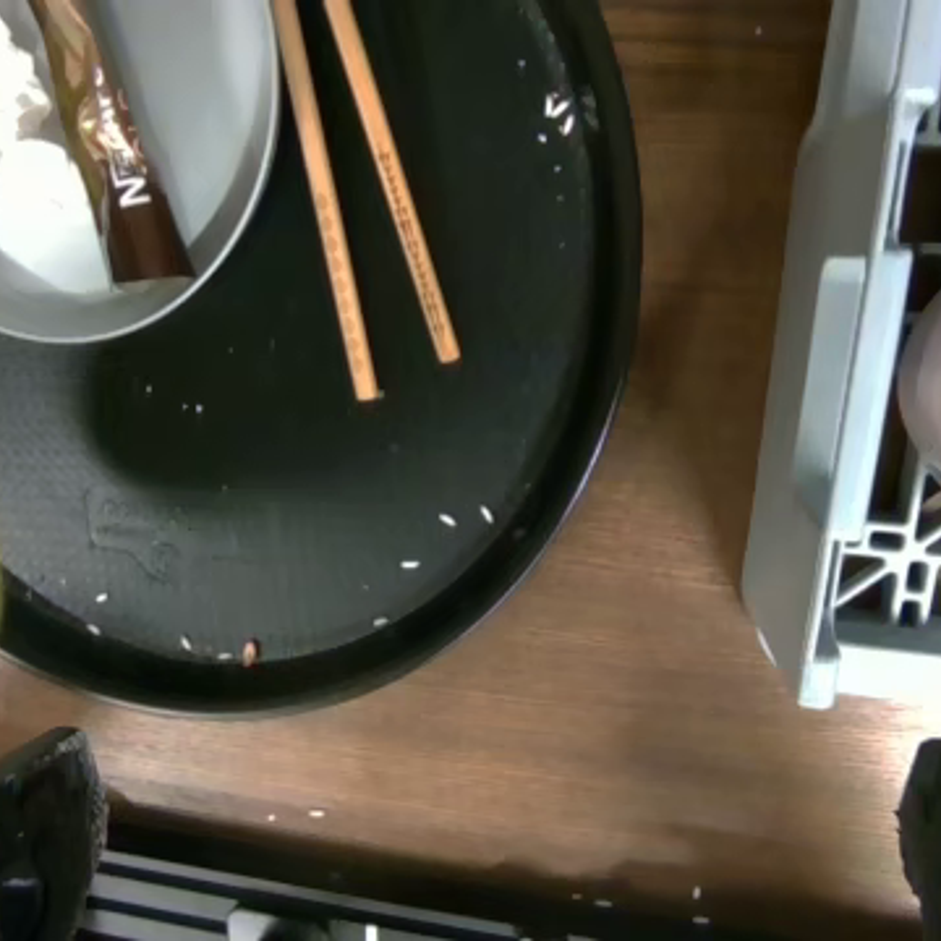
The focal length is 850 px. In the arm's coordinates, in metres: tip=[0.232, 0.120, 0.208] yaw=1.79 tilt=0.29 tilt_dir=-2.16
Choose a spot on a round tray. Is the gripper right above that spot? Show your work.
Round tray: at (228, 508)
Where the gripper would land: (623, 435)
Gap right in the image ≈ -0.156 m
Gap up in the image ≈ -0.037 m
Image right, in the arm's axes = (cos(yaw), sin(yaw)) = (cos(1.79), sin(1.79)) = (-0.217, 0.976)
Image up, in the arm's axes = (-sin(yaw), cos(yaw)) = (-0.976, -0.217)
Move = gap right * image right + gap up * image up = -0.156 * (-0.217, 0.976) + (-0.037) * (-0.976, -0.217) = (0.070, -0.144) m
Goal = tip + move = (0.232, 0.120) + (0.070, -0.144) = (0.302, -0.024) m
Distance to move = sqrt(0.070^2 + (-0.144)^2) = 0.160 m
Lined up (within 0.02 m)? 0.160 >= 0.02, so no
